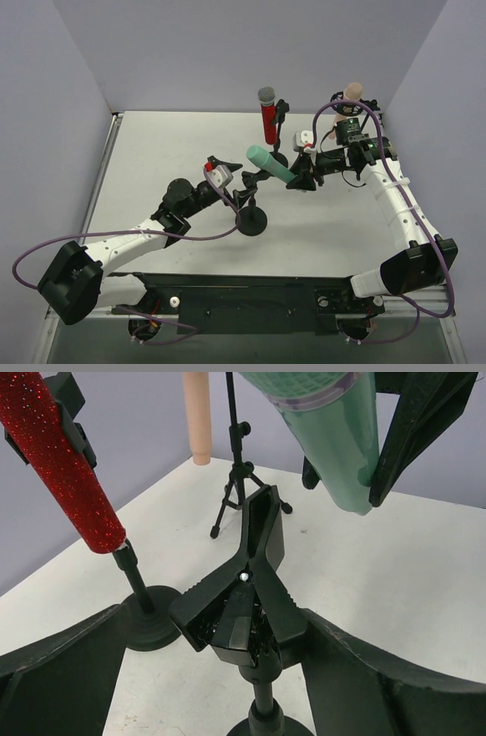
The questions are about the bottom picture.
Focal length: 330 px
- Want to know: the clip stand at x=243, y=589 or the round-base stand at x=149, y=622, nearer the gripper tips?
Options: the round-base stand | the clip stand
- the clip stand
